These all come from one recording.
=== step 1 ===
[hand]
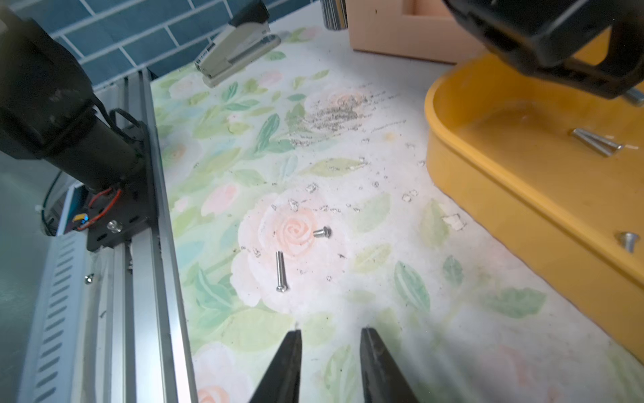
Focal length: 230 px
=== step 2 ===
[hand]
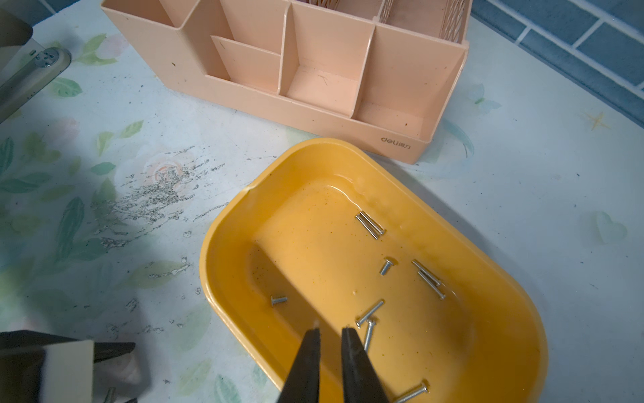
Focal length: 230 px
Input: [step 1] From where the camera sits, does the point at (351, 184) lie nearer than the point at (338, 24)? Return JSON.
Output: {"estimate": true}
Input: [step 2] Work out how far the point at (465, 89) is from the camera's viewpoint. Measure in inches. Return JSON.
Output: {"estimate_in": 12.3}
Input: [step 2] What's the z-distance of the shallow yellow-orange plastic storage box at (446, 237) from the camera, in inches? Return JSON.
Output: {"estimate_in": 7.5}
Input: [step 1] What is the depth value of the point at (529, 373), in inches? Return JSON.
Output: {"estimate_in": 5.3}
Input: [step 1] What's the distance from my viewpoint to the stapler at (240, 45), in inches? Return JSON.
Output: {"estimate_in": 15.0}
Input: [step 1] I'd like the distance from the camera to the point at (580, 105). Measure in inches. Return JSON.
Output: {"estimate_in": 7.9}
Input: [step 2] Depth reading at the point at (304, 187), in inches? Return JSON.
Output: {"estimate_in": 10.0}
